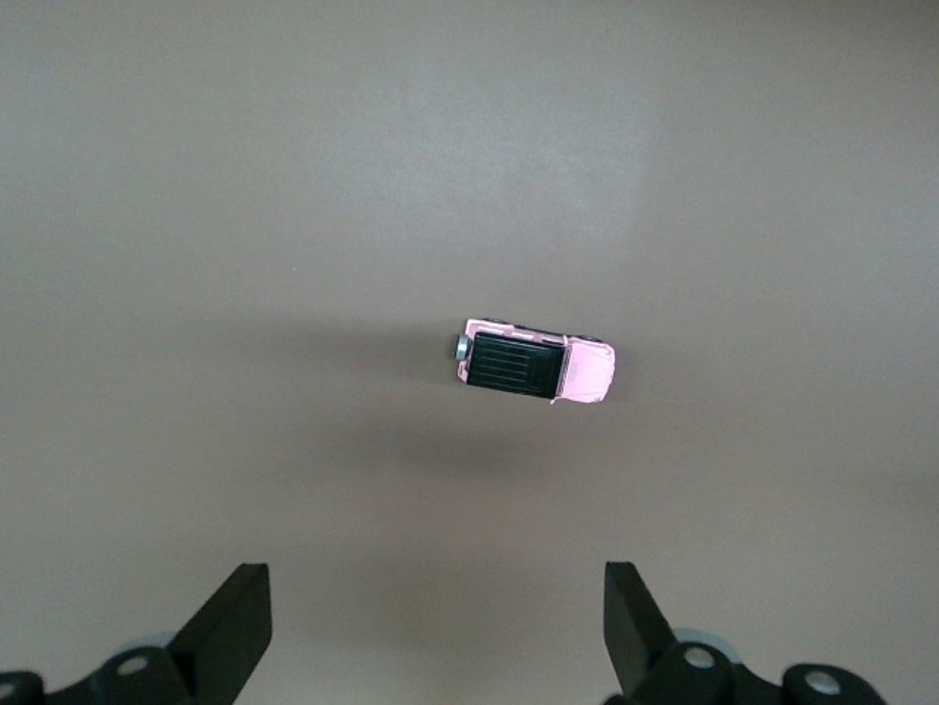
Give an estimate of the overall length of the pink jeep toy.
A) 2 in
B) 5 in
C) 10 in

B

Jaw opening for the pink jeep toy?
A) 4 in
B) 6 in
C) 3 in
D) 2 in

D

please estimate depth for the pink jeep toy
A) 10 in
B) 28 in
C) 17 in

C

